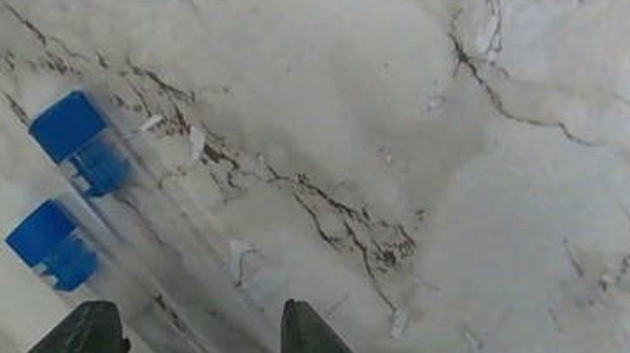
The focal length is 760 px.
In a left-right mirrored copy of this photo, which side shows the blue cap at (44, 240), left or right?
right
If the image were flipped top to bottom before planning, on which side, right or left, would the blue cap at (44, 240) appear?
left
